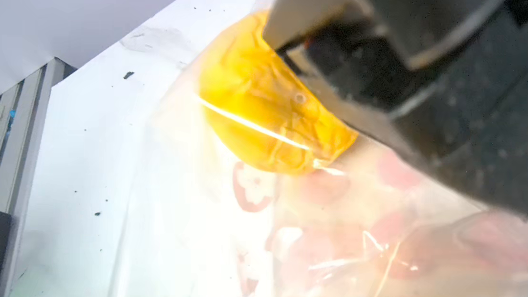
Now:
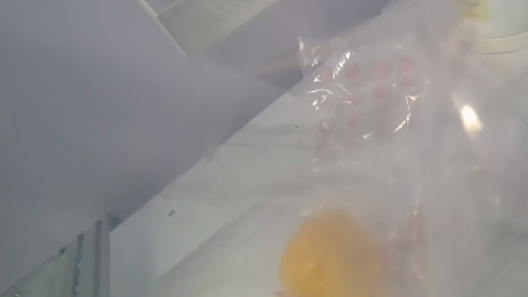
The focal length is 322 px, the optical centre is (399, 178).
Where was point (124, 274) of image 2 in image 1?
[54, 158]
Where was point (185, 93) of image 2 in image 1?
out of view
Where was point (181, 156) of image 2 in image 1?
out of view
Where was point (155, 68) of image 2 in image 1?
out of view
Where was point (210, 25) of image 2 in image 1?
out of view
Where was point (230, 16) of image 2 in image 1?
out of view
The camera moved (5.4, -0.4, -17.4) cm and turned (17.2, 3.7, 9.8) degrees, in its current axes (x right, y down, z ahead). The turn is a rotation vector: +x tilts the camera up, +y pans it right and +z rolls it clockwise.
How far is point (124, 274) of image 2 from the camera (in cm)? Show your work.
Match in image 1: (54, 158)
Lens distortion: small, but non-square pixels can throw off triangulation
Depth ≈ 40.6 cm
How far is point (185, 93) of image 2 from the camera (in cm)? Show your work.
Match in image 1: out of view, so can't triangulate
Depth ≈ 53.3 cm
